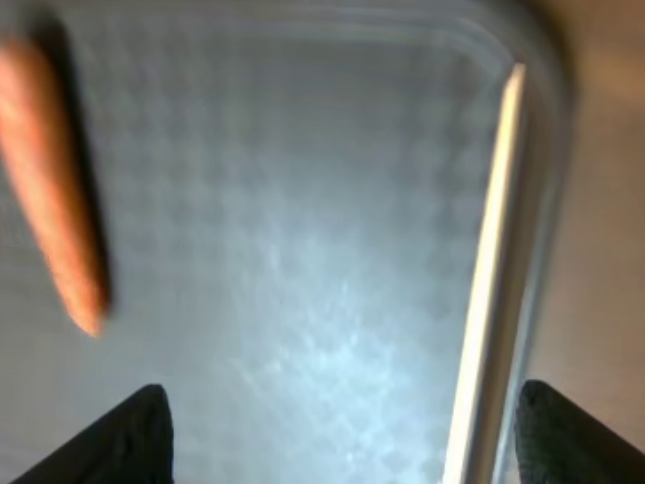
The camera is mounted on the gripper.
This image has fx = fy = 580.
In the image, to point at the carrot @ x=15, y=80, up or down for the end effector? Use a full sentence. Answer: From the wrist cam's viewpoint, getting the tool on the carrot @ x=15, y=80 means going up.
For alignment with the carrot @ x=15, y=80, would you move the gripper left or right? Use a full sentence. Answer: Compared with the jaws, the carrot @ x=15, y=80 is off to the left.
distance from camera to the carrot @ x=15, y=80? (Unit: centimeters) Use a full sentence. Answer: The carrot @ x=15, y=80 appears at a camera distance of 23 cm.
